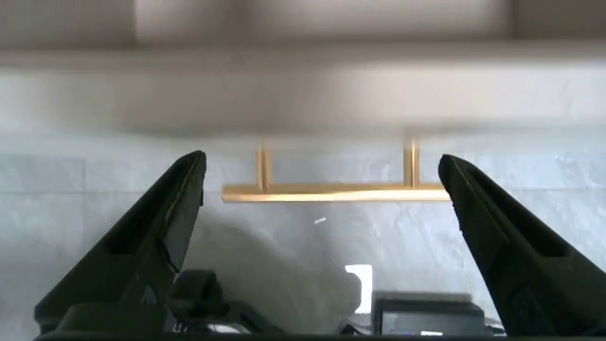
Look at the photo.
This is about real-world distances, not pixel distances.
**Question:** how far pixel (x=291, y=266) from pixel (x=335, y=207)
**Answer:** about 153 mm

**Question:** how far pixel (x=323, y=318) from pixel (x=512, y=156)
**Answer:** about 527 mm

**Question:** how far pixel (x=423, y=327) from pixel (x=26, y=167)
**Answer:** about 918 mm

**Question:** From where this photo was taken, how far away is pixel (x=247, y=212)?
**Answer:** about 643 mm

